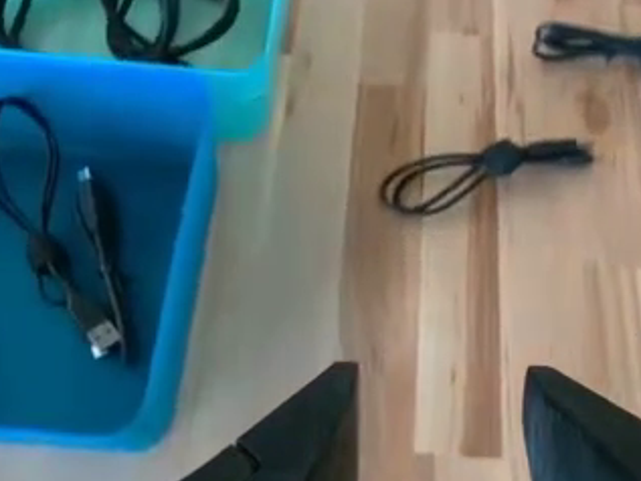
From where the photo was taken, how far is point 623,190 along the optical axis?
38.6 centimetres

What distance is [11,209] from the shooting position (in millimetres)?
367

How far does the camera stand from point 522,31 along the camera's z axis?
451 millimetres

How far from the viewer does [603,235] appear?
14.63 inches

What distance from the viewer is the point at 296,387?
33.5 centimetres

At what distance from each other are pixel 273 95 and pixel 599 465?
14.92 inches

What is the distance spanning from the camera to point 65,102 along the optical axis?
1.213ft

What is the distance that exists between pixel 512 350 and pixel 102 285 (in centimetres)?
22.2

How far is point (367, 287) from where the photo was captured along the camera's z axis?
0.361m

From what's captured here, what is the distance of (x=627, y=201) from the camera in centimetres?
38.3

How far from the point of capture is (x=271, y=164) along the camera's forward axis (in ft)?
1.317

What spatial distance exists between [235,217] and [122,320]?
0.086 m

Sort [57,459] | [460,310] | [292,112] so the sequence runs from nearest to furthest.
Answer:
[57,459], [460,310], [292,112]

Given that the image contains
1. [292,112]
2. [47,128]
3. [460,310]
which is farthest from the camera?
[292,112]

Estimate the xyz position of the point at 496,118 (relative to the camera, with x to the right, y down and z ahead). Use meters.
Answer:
(0.113, -0.077, 0.415)

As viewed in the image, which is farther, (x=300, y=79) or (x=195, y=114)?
(x=300, y=79)

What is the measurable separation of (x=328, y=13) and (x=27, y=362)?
0.291m

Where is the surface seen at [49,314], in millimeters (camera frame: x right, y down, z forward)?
(-141, 39, 356)

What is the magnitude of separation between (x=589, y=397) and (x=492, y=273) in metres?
0.282

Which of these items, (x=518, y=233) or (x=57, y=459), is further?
(x=518, y=233)

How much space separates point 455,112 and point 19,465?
315 millimetres

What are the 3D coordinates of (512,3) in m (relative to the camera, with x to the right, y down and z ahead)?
(0.136, -0.167, 0.464)

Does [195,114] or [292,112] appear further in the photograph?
[292,112]
